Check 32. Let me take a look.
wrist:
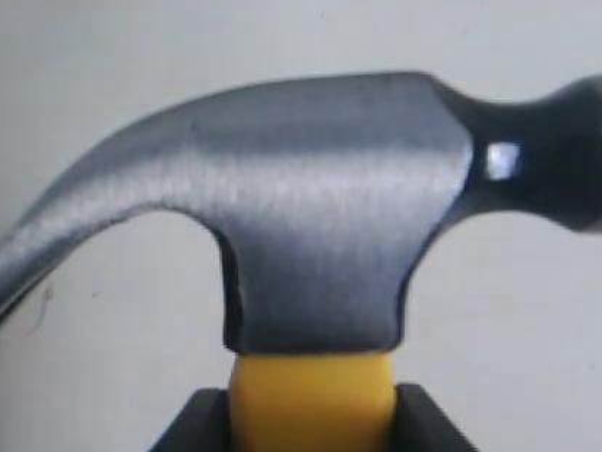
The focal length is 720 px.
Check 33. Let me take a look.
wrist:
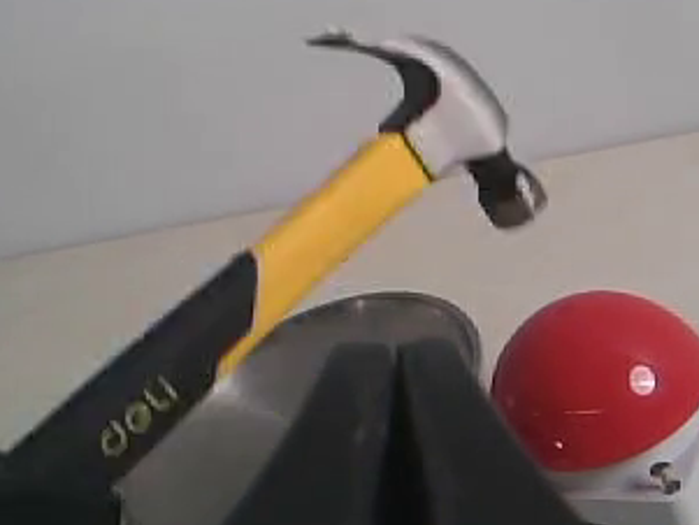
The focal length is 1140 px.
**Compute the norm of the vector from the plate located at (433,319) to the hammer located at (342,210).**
26.1 cm

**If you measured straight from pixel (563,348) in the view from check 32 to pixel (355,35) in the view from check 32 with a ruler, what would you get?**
9.7 cm

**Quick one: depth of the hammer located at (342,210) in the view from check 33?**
37.9 cm

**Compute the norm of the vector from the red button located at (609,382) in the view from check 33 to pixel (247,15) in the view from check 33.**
45.6 cm

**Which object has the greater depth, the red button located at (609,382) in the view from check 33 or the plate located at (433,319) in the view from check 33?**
The plate

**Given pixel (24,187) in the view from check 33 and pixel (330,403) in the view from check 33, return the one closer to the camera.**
Pixel (330,403) in the view from check 33

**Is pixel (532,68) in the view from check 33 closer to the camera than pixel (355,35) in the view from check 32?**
No

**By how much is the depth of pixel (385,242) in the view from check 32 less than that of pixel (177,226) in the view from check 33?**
87.7 cm

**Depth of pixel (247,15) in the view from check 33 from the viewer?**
80.4 cm

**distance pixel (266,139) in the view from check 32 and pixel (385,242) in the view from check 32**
1.9 cm

